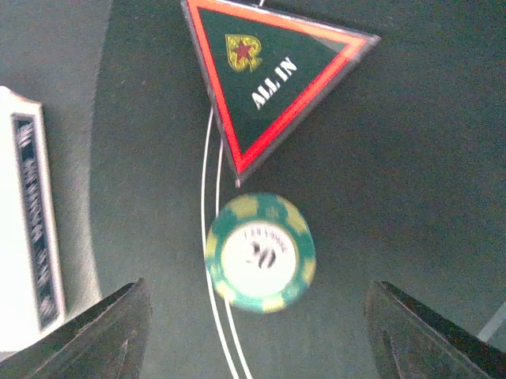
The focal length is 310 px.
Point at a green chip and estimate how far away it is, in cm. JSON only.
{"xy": [261, 260], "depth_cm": 11.0}
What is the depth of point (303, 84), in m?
0.103
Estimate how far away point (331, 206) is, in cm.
11.8
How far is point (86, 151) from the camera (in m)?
0.118
